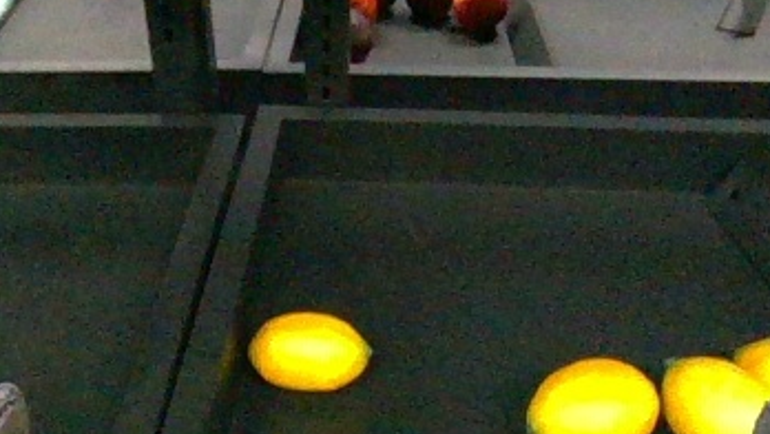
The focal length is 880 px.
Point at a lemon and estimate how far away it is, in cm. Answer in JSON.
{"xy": [594, 412], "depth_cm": 57.3}
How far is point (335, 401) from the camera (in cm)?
64.5
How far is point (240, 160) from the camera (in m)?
0.844
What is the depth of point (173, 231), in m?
0.812
